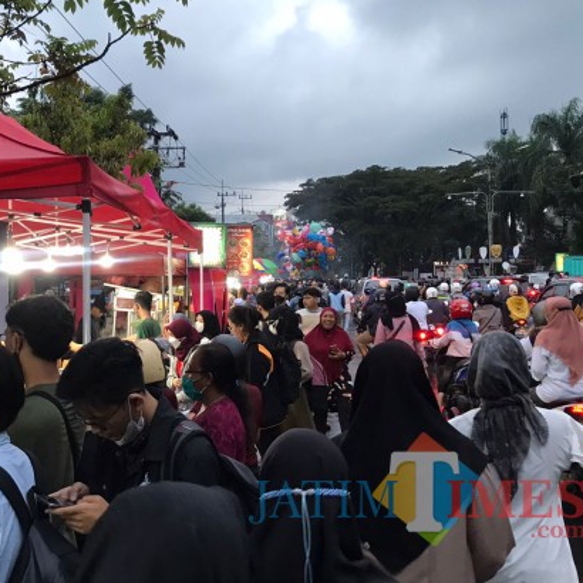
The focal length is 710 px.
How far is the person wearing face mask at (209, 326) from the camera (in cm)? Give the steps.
Edges: (207, 309), (207, 341)
Actual size ≈ 34.3 cm
Size in pixels = 341 - 309 = 32 px
Depth = focal length * actual size / size in pixels = 710 * 34.3 / 32 = 761.0 cm
